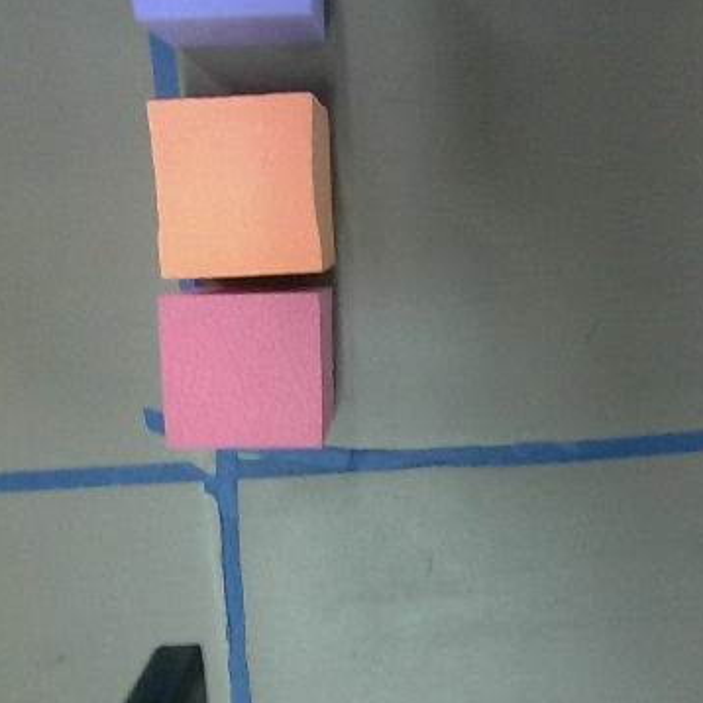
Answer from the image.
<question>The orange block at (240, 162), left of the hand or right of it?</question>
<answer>Left.</answer>
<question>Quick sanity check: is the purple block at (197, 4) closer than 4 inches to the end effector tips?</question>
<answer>No.</answer>
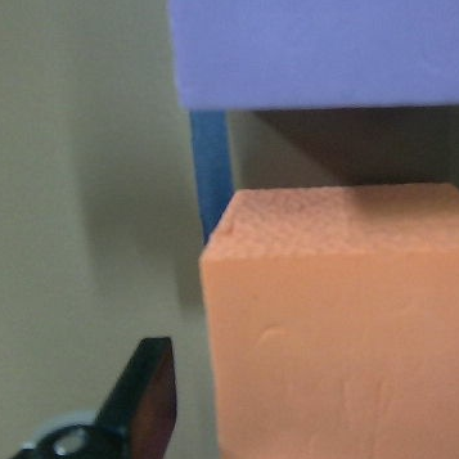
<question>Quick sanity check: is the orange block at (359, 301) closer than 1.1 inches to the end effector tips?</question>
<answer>No.</answer>
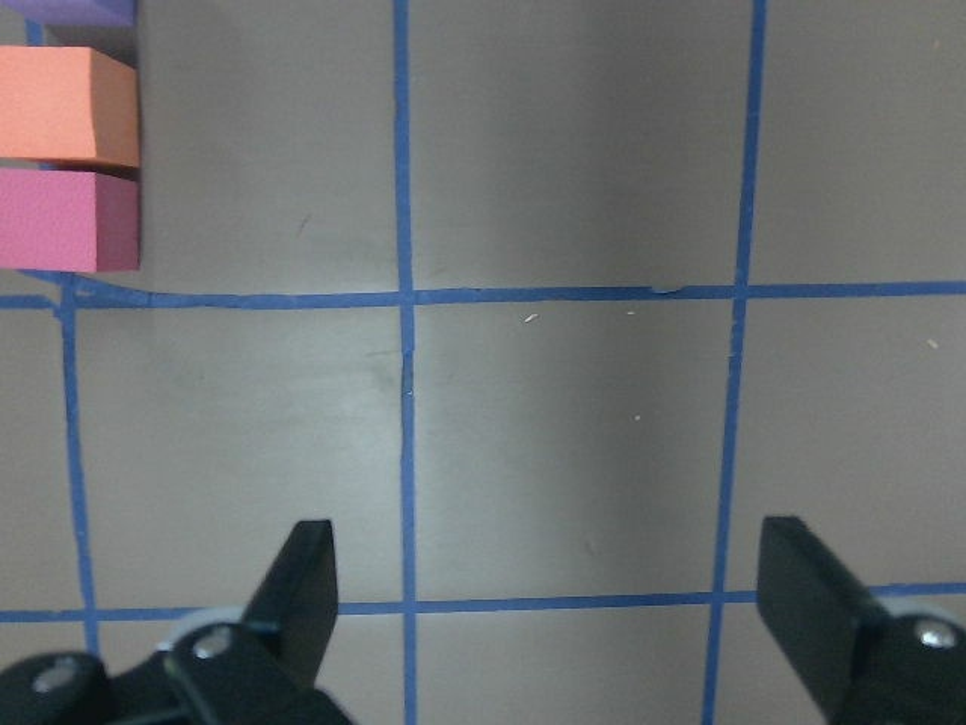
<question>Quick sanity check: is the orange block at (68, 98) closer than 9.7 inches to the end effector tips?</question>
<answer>No.</answer>
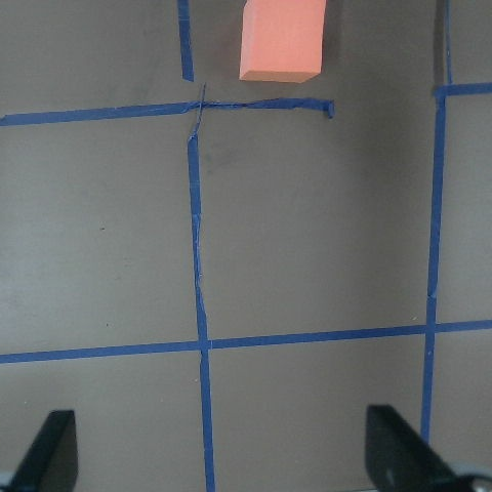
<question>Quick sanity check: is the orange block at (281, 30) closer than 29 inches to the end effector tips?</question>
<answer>Yes.</answer>
